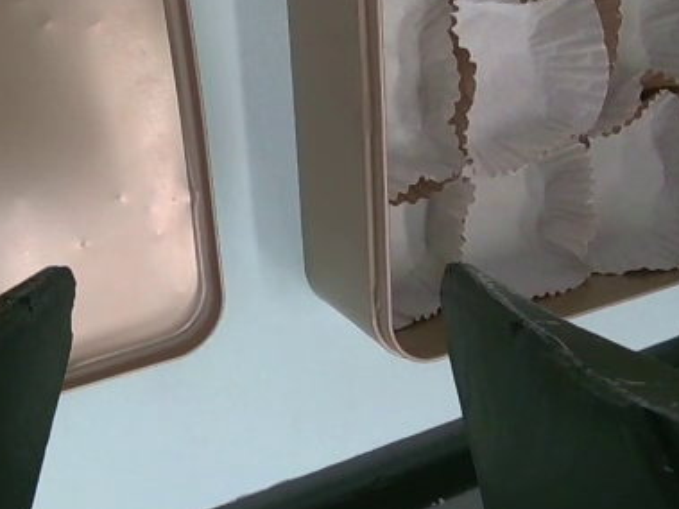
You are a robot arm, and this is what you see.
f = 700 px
### Tell me how far it is between point (547, 77) and point (529, 201). (in inches) Round it. Just the number.
2

### Depth reading at point (74, 124), in inches? Round it. Just the number.
9

### Check whether the distance from the camera to point (547, 77) is below 18 inches. Answer yes or no.
Yes.

### Depth reading at point (194, 138), in inches? Round it. Just the number.
10

### Say how far point (654, 479) is from point (672, 76). (in inches) Round it. Just the number.
11

### depth of point (445, 69)
(in inches) Round it. Just the number.
10

